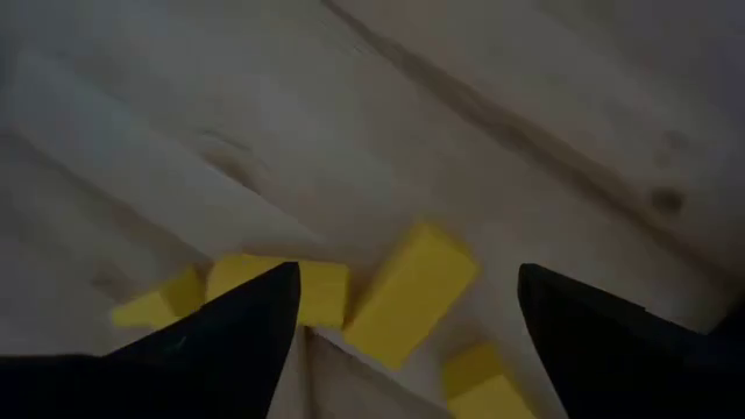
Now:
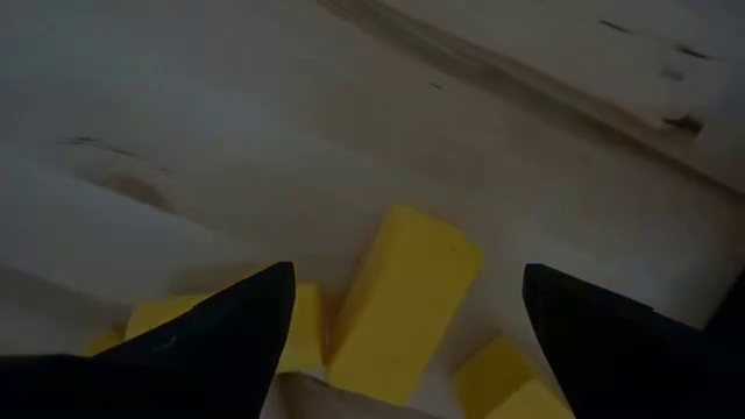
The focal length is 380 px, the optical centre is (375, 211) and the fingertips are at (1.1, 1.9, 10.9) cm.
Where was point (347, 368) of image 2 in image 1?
[360, 331]
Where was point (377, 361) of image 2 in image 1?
[383, 330]
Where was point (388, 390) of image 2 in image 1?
[387, 355]
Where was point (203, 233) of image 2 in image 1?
[276, 213]
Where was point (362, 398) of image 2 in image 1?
[366, 368]
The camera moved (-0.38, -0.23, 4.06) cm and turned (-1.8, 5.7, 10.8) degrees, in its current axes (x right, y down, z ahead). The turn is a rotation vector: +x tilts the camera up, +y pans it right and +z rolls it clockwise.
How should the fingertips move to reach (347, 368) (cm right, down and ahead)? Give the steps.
In image 1: (360, 331)
Lens distortion: small
Corrected for the turn = (360, 331) rotated by (1.8, -5.7, -10.8) degrees = (344, 323)
Disparity in y = 323 − 368 = -45 px
Pixels from centre = 323 − 211 = 112 px
Depth = (focal length × move down − pixels from centre × move ahead) / disparity = (380 × (-0.23) − 112 × 4.06) / (-45) = (-87.4 − 454.72) / (-45) = -542.12 / (-45) = 12.0 cm
Right of the camera = (x − centre x) × depth / focal length = (347 − 375) × 12.0 / 380 = -0.9 cm
Down from the camera = (y − centre y) × depth / focal length = (368 − 211) × 12.0 / 380 = 5.0 cm
From the fingertips = (right, down, depth) − fingertips = (-0.9, 5.0, 12.0) − (1.1, 1.9, 10.9) = (-2.0, 3.1, 1.1) cm
Between the fingers? no
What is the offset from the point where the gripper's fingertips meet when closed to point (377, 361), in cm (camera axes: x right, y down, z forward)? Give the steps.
In image 1: (383, 330)
Lens distortion: small
Corrected for the turn = (383, 330) rotated by (1.8, -5.7, -10.8) degrees = (366, 317)
Disparity in y = 317 − 361 = -44 px
Pixels from centre = 317 − 211 = 106 px
Depth = (focal length × move down − pixels from centre × move ahead) / disparity = (380 × (-0.23) − 106 × 4.06) / (-44) = (-87.4 − 430.36) / (-44) = -517.76 / (-44) = 11.8 cm
Right of the camera = (x − centre x) × depth / focal length = (377 − 375) × 11.8 / 380 = 0.1 cm
Down from the camera = (y − centre y) × depth / focal length = (361 − 211) × 11.8 / 380 = 4.7 cm
From the fingertips = (right, down, depth) − fingertips = (0.1, 4.7, 11.8) − (1.1, 1.9, 10.9) = (-1.0, 2.8, 0.9) cm
Between the fingers? no
